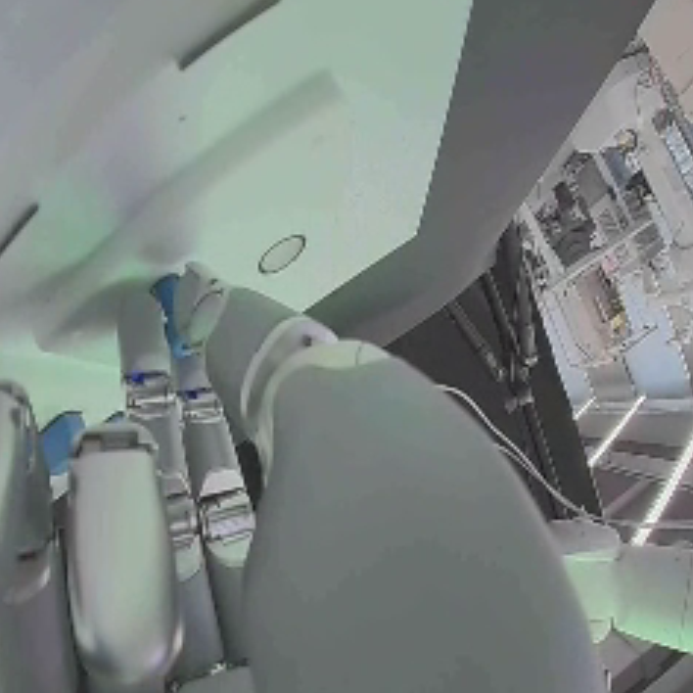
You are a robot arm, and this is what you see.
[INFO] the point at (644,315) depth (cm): 315.0
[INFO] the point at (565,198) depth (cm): 323.3
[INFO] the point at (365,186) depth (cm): 17.1
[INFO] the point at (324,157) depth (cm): 13.4
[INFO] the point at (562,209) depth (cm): 325.8
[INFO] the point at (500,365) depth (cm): 71.0
